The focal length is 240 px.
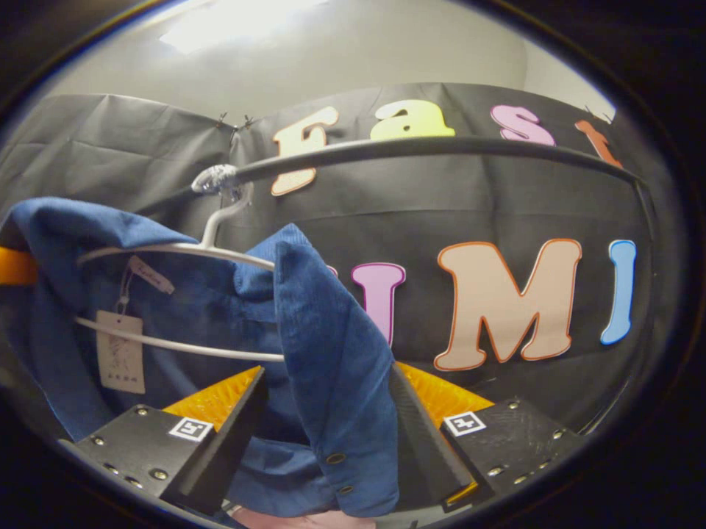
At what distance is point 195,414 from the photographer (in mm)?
63

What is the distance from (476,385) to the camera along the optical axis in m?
0.38

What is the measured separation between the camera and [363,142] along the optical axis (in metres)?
0.15

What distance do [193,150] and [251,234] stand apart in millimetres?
520

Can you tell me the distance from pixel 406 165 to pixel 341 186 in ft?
0.60

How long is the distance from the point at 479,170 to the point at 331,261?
446 millimetres

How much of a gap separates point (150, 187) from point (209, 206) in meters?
0.24

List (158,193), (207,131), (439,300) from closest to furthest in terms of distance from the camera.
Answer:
(439,300) < (158,193) < (207,131)

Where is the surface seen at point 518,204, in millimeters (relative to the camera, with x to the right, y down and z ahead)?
(375, -152, 411)

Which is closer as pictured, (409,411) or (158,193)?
(409,411)

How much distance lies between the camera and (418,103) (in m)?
0.57

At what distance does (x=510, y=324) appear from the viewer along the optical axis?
37.5 centimetres

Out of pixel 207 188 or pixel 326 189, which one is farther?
pixel 326 189

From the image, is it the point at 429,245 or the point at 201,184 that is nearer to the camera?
the point at 201,184

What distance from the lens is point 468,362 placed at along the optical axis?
392mm

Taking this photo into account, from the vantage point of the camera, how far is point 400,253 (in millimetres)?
488

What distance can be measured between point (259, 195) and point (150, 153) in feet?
1.59

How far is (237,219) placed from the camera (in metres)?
0.70

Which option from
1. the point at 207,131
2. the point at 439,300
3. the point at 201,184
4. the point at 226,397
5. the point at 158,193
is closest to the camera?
the point at 226,397

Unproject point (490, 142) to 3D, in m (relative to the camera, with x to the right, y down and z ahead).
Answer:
(0.107, -0.105, 0.132)

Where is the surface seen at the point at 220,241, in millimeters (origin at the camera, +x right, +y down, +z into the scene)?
(-447, -93, 698)

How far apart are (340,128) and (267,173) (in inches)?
24.61

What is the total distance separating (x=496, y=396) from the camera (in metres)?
0.36
